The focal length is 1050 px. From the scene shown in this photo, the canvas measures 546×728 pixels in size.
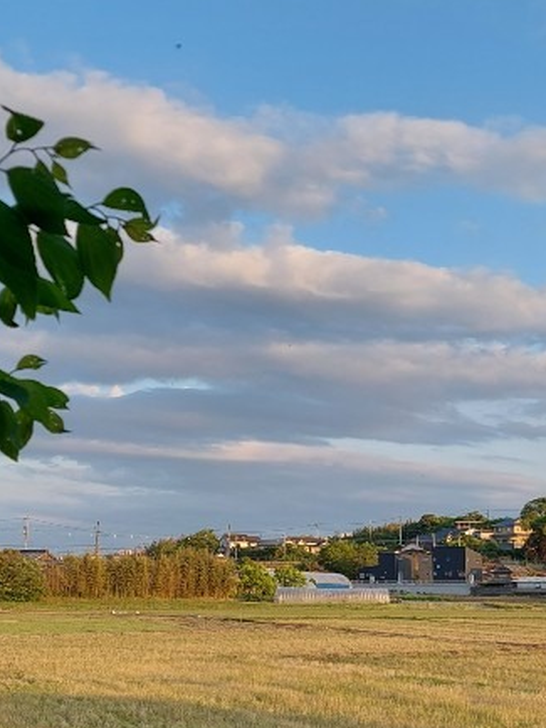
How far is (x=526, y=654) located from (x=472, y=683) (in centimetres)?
1413

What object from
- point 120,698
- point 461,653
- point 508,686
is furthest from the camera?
point 461,653

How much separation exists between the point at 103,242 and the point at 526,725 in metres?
22.0

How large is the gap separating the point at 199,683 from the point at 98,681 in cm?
266

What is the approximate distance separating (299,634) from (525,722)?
118ft

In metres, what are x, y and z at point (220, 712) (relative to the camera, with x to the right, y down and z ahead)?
(-1.09, 7.26, 22.33)

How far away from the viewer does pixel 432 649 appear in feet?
150

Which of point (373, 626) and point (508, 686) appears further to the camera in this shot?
point (373, 626)

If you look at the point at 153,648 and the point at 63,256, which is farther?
the point at 153,648

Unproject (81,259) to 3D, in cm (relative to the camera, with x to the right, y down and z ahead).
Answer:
(-29, -16, 156)

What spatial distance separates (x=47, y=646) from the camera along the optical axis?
143 feet

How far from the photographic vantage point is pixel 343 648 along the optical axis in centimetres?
4615

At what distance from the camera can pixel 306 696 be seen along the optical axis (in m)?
25.7

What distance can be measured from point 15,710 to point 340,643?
3019cm

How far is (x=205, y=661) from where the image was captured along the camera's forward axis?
36977mm

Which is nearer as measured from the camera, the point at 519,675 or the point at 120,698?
the point at 120,698

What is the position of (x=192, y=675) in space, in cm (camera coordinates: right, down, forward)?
(-235, 905, 3111)

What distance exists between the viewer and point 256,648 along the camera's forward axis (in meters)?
46.0

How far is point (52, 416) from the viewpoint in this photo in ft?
7.30

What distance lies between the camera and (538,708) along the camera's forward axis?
24.5 metres

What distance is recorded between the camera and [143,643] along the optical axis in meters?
48.1

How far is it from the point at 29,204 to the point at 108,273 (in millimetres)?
164

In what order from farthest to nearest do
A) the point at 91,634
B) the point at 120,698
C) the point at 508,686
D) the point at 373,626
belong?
1. the point at 373,626
2. the point at 91,634
3. the point at 508,686
4. the point at 120,698
